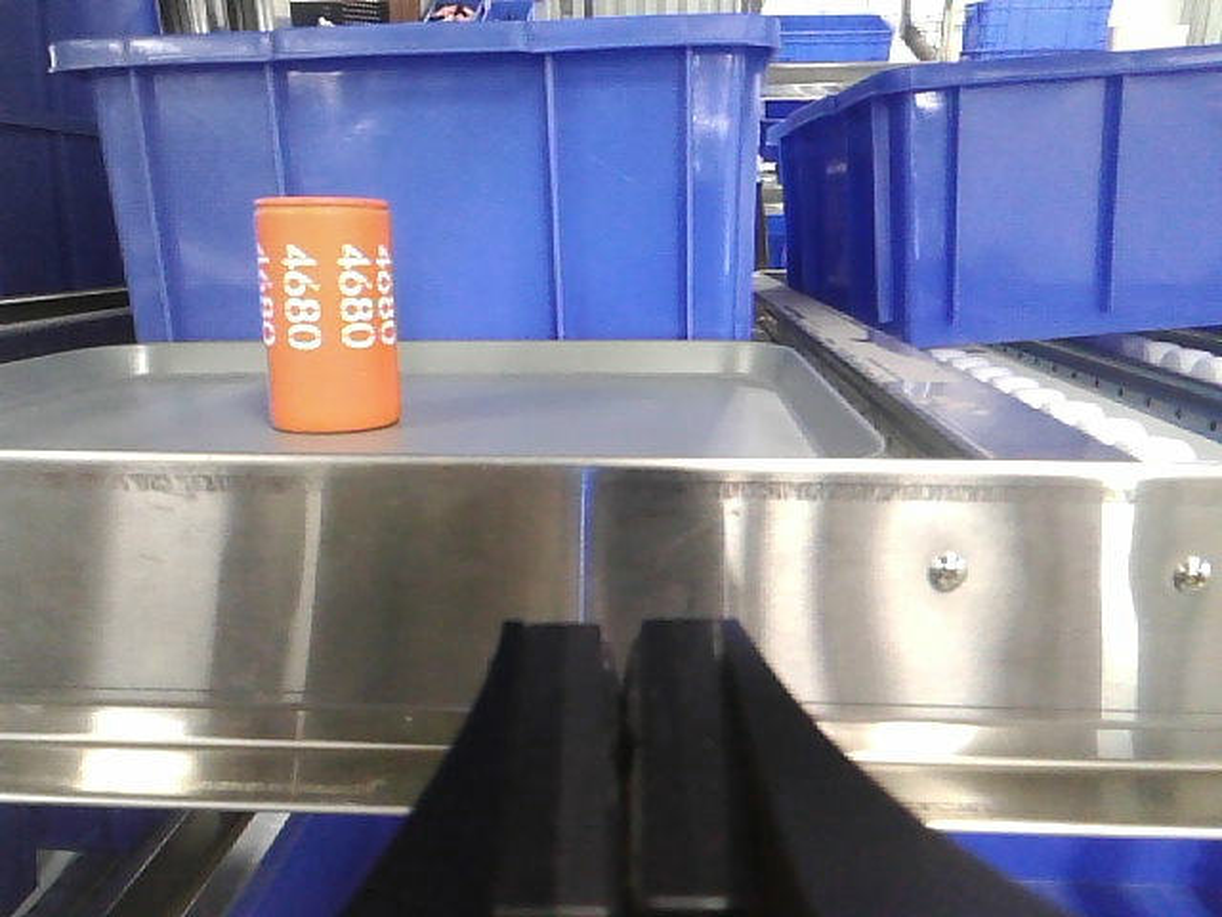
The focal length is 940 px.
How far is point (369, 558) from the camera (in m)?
0.231
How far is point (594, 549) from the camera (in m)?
0.233
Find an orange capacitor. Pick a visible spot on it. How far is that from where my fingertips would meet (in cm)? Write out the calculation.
Where the fingertips would meet: pixel (612, 663), depth ≈ 12.0 cm
Orange capacitor: pixel (331, 316), depth ≈ 32.8 cm
Forward = object depth − fingertip depth = 32.8 − 12.0 = 20.8 cm
Right of the fingertips ≈ -9.7 cm
Down from the fingertips ≈ -6.9 cm
Total distance = √(forward² + right² + down²) = √(20.8² + (-9.7)² + (-6.9)²) = 24.0 cm
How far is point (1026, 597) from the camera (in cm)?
22.6
